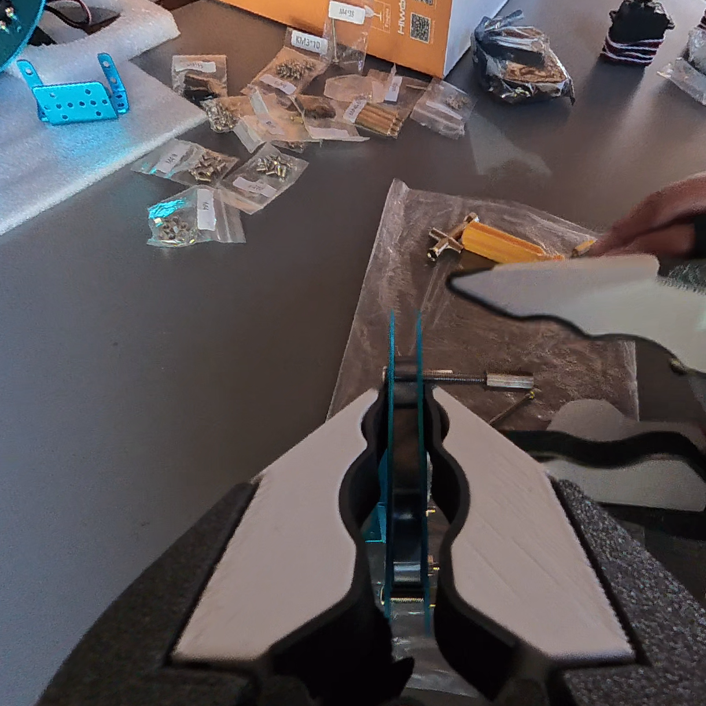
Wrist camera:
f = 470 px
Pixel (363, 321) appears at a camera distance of twenty-nine centimetres.
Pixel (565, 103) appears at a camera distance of forty-two centimetres.
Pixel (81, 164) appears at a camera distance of thirty-six centimetres.
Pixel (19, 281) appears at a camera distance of thirty-one centimetres.
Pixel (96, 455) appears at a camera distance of twenty-five centimetres.
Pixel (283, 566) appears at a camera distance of seven centimetres.
